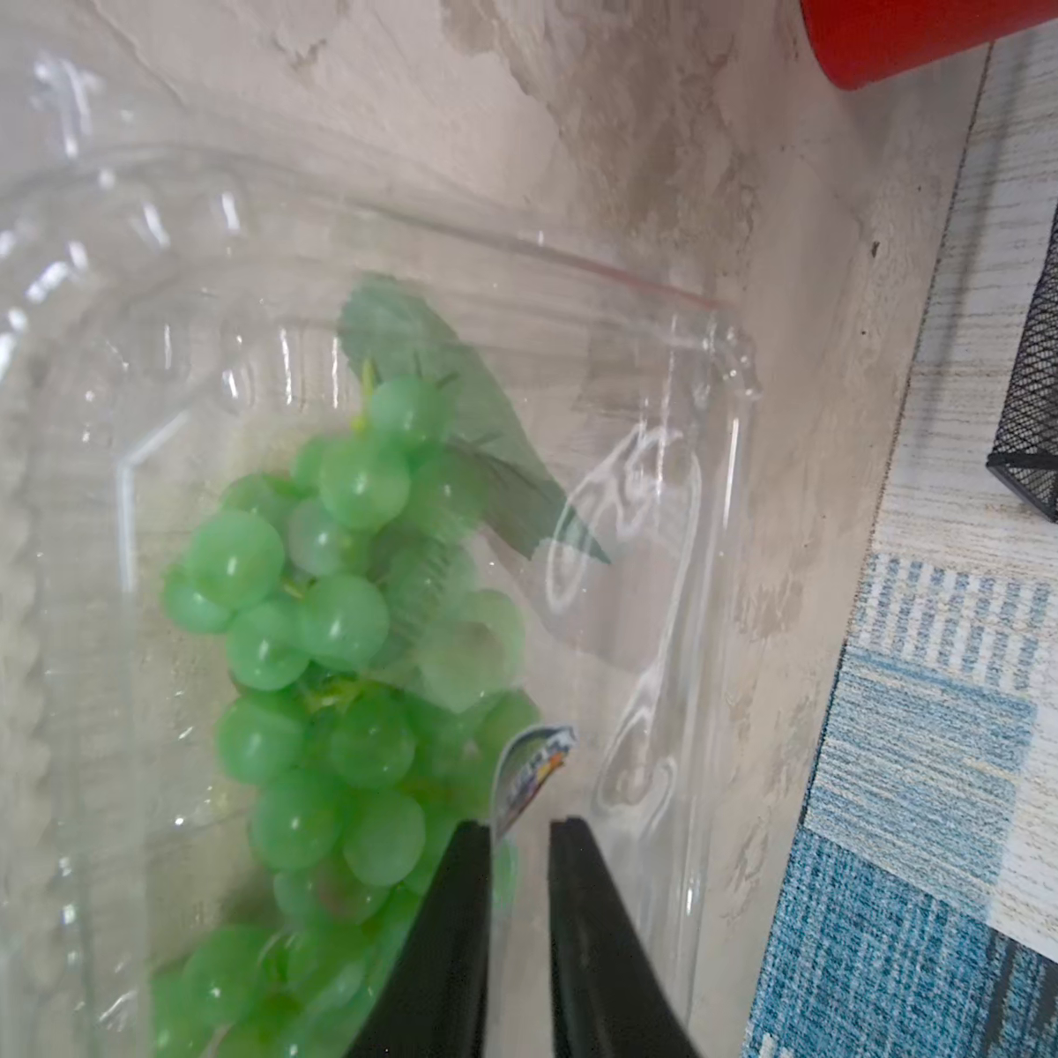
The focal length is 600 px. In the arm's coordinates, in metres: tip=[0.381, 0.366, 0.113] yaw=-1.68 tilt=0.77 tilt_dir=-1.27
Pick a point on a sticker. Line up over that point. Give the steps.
Sticker: at (532, 769)
Where the gripper would land: (339, 706)
Error right in the image ≈ 0.011 m
Error up in the image ≈ 0.005 m (measured in the arm's xy plane; from this camera angle, the point appears below the landing spot)
Image right, in the arm's axes = (cos(yaw), sin(yaw)) = (cos(-1.68), sin(-1.68)) = (-0.109, -0.994)
Image up, in the arm's axes = (-sin(yaw), cos(yaw)) = (0.994, -0.109)
Move = error right · image right + error up · image up = 0.011 · (-0.109, -0.994) + 0.005 · (0.994, -0.109) = (0.004, -0.011) m
Goal = tip + move = (0.381, 0.366) + (0.004, -0.011) = (0.385, 0.355) m
Length of the move = √(0.004² + (-0.011)²) = 0.012 m
Already lined up (within 0.02 m)? 0.012 < 0.02, so yes
